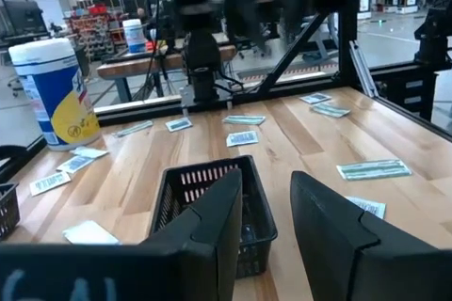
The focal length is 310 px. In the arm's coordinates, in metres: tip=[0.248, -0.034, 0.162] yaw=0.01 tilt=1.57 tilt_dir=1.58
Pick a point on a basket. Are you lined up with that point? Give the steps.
Basket: at (256, 209)
Going straight down, the gripper lands: below the picture
Offset right in the picture: about -0.016 m
Offset up in the picture: about 0.188 m
Picture right, in the arm's axes = (cos(yaw), sin(yaw)) = (cos(0.01), sin(0.01)) = (1.000, 0.010)
Picture up, in the arm's axes = (-sin(yaw), cos(yaw)) = (-0.010, 1.000)
Move = offset right * picture right + offset up * picture up = -0.016 * (1.000, 0.010) + 0.188 * (-0.010, 1.000) = (-0.018, 0.188) m
Goal = tip + move = (0.248, -0.034) + (-0.018, 0.188) = (0.230, 0.154) m
Distance to move = sqrt((-0.018)^2 + 0.188^2) = 0.189 m
Lined up (within 0.02 m)? 0.189 >= 0.02, so no
